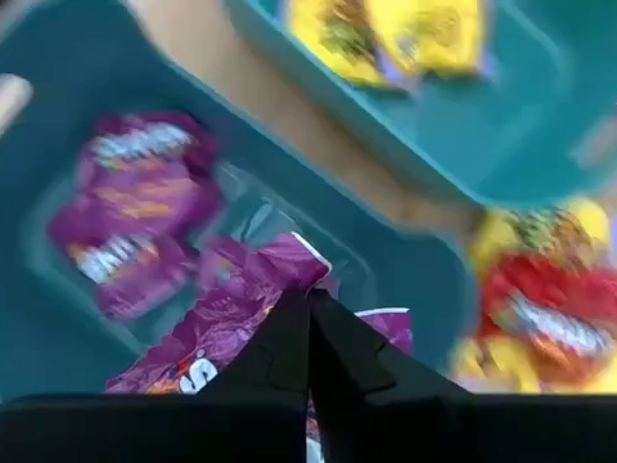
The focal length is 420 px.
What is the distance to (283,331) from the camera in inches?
3.08

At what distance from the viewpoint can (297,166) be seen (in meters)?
0.182

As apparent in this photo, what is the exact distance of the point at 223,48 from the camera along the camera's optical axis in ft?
0.758

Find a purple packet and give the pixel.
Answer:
[220,327]

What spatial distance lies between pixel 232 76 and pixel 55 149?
10.1cm

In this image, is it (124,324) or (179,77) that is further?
(124,324)

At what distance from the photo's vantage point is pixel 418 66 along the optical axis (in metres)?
0.217

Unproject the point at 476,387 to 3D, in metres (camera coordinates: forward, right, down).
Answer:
(0.226, 0.088, 0.083)

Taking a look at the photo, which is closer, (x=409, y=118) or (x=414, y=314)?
(x=414, y=314)

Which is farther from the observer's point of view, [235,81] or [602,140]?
[235,81]

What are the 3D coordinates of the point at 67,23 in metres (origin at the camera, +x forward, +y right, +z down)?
(0.156, -0.095, -0.082)

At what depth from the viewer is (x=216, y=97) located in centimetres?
17.7

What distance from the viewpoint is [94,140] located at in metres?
0.208

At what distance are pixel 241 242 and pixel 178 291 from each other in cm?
4.2

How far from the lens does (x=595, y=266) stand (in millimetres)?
214

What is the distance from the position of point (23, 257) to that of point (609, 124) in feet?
0.914

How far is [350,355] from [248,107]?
0.187 metres

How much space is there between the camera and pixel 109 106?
20.6 centimetres
